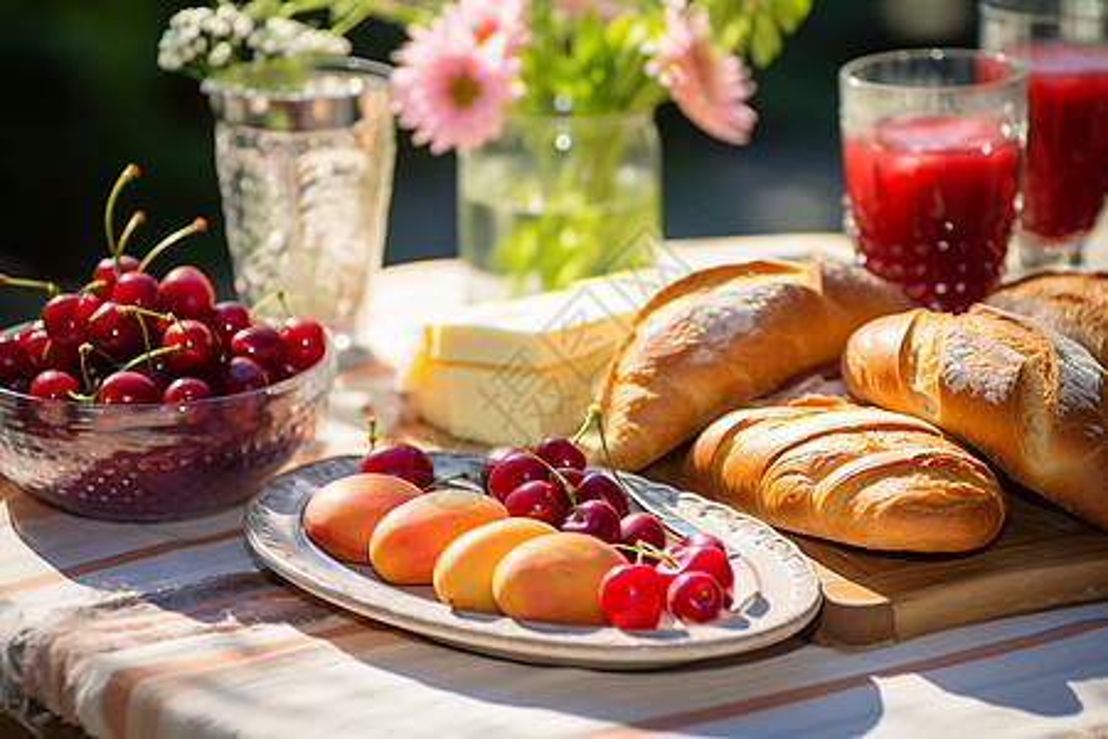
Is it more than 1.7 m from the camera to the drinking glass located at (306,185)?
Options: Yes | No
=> No
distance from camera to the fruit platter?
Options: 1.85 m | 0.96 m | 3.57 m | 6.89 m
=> 0.96 m
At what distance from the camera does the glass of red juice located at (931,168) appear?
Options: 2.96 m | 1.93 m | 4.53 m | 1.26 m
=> 1.26 m
